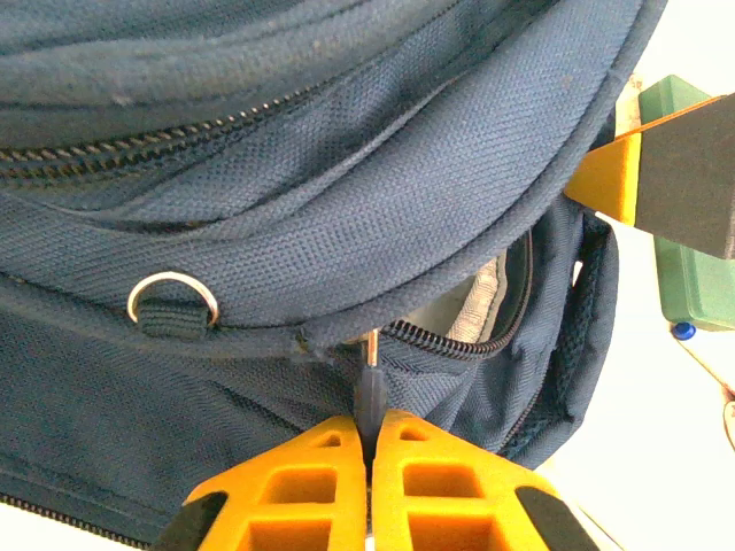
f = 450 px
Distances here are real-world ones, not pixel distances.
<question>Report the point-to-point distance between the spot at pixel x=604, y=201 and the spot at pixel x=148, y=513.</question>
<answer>18.7 centimeters</answer>
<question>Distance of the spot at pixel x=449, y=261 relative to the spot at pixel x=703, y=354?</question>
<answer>31.7 centimeters</answer>
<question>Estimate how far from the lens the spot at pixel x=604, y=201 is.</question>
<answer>16.7 centimeters</answer>
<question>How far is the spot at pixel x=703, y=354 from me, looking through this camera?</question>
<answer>30.8 centimeters</answer>
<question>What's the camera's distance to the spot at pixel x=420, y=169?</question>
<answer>8.1 centimeters</answer>
